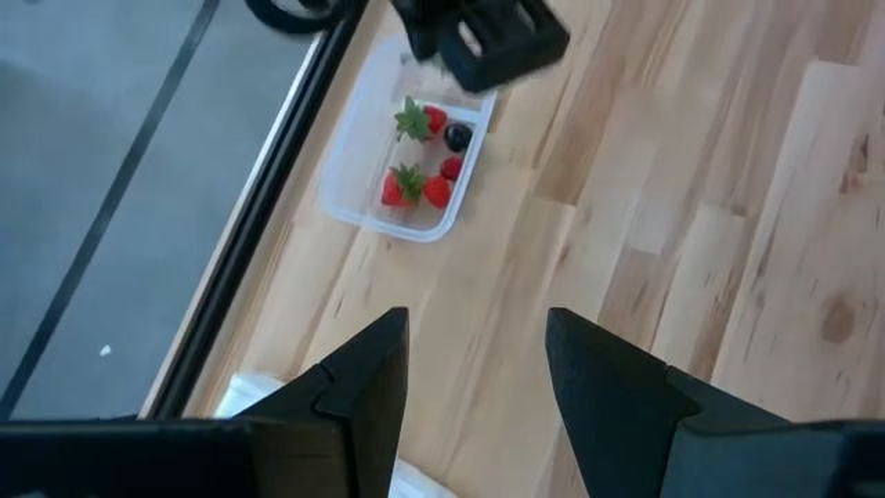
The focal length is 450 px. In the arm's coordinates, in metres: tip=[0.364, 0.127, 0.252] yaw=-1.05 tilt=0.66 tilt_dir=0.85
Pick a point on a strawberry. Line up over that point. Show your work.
Strawberry: pixel (437, 188)
Where the gripper would land: (540, 362)
Gap right in the picture: about -0.082 m
Gap up in the picture: about 0.152 m
Picture right, in the arm's axes = (cos(yaw), sin(yaw)) = (cos(-1.05), sin(-1.05)) = (0.498, -0.867)
Picture up, in the arm's axes = (-sin(yaw), cos(yaw)) = (0.867, 0.498)
Move = gap right * picture right + gap up * picture up = -0.082 * (0.498, -0.867) + 0.152 * (0.867, 0.498) = (0.091, 0.147) m
Goal = tip + move = (0.364, 0.127) + (0.091, 0.147) = (0.455, 0.274) m
Length of the move = sqrt(0.091^2 + 0.147^2) = 0.173 m
Already lined up (within 0.02 m)? 0.173 >= 0.02, so no
